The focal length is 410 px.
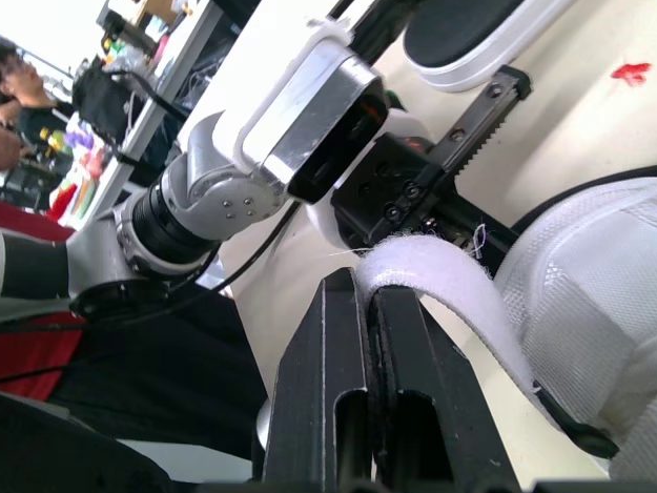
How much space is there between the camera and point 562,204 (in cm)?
13.3

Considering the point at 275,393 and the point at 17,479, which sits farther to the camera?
the point at 17,479

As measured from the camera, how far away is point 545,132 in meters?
0.193

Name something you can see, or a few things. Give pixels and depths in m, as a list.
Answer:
- white hook-and-loop strap (432,270): 0.086 m

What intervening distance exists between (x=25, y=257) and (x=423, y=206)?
0.263m

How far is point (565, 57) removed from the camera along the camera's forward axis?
0.655 ft

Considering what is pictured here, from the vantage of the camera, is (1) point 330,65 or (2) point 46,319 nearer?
(1) point 330,65

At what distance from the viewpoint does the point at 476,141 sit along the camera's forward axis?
0.441ft

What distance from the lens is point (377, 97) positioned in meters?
0.114

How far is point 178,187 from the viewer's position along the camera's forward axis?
230mm

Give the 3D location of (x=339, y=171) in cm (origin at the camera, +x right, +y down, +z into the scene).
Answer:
(0.3, -2.4, 13.4)

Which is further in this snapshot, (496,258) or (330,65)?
(496,258)

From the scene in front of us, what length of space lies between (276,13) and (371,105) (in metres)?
0.561

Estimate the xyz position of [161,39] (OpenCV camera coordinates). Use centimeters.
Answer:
(-60.1, -74.5, 147.4)

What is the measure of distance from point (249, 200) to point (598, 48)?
0.185m

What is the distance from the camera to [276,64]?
0.109 metres

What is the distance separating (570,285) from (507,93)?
0.062m

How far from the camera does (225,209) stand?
0.747ft
